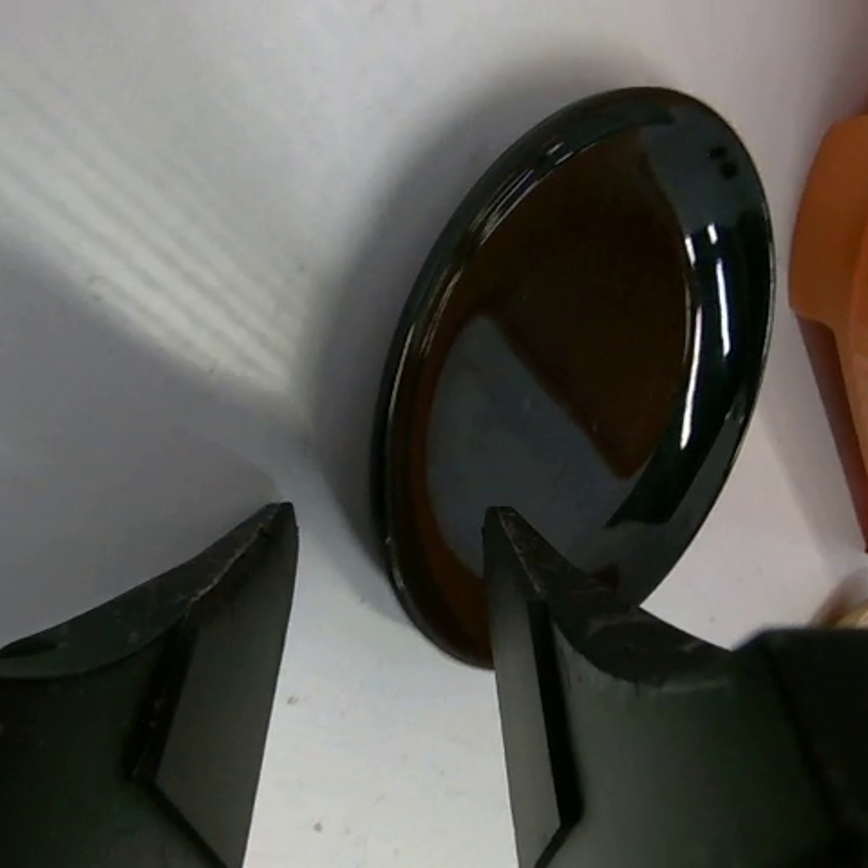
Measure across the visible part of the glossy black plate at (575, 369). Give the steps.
True size ≈ 14.3 cm
Edges: (476, 664), (667, 91)
Size in pixels = √((667 - 476)² + (664 - 91)²) = 604 px
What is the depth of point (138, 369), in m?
0.123
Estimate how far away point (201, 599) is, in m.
0.093
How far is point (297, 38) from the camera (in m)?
0.122
